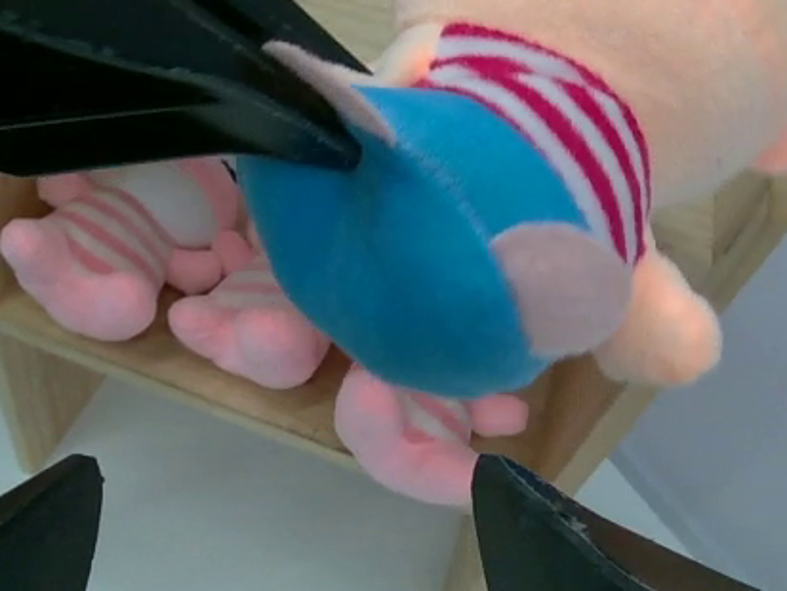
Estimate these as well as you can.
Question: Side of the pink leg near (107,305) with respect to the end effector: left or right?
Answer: The answer is left.

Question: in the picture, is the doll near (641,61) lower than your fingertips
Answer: No.

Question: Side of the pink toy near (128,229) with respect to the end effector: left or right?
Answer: The answer is left.

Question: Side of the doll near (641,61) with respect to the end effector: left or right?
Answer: The answer is right.

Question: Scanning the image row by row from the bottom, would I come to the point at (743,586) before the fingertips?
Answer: Yes.

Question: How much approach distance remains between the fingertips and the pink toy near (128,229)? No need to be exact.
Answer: I'd say 29 cm.

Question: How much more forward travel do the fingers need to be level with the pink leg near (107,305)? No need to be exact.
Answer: The pink leg near (107,305) is 23 cm ahead.

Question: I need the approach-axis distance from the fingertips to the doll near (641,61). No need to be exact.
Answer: The doll near (641,61) is 7 cm ahead.

